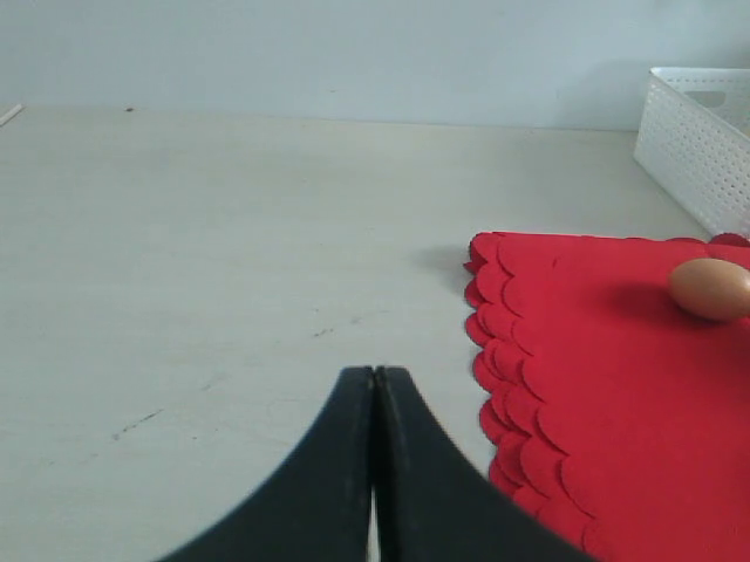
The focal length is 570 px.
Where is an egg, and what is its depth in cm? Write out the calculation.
Pixel: (709, 287)
Endpoints: (708, 258), (708, 319)
Span in the image = 319 - 258 = 61 px
Real span ≈ 4.1 cm
Depth = focal length * real span / span in the image = 570 * 4.1 / 61 = 38.3 cm
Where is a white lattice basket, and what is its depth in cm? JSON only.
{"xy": [694, 143], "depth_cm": 51.2}
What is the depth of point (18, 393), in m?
0.326
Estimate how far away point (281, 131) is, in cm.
62.8
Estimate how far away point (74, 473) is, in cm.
28.8
